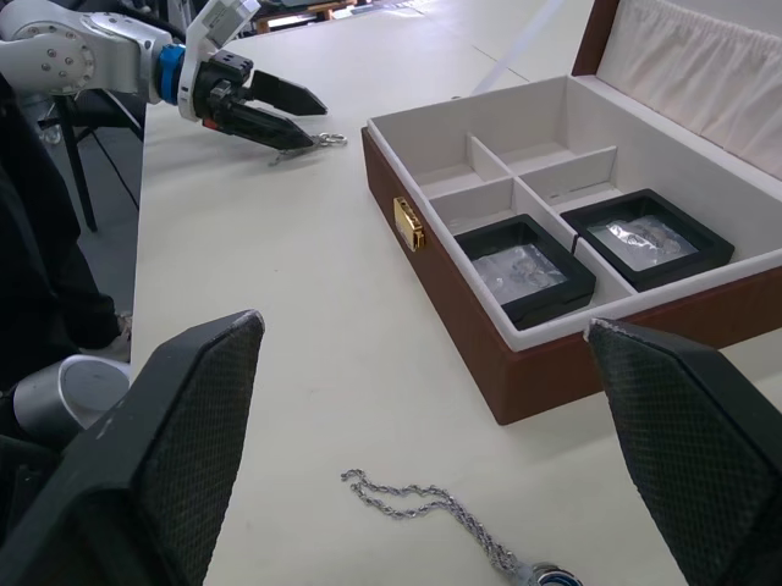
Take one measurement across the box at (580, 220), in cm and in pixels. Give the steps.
Real span ≈ 19.3 cm
Edges: (432, 299), (720, 147)
Apparent span = √((720 − 432)² + (299 − 147)²) = 326 px
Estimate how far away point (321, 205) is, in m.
0.366
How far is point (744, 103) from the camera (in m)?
0.269
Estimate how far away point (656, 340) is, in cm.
8.0
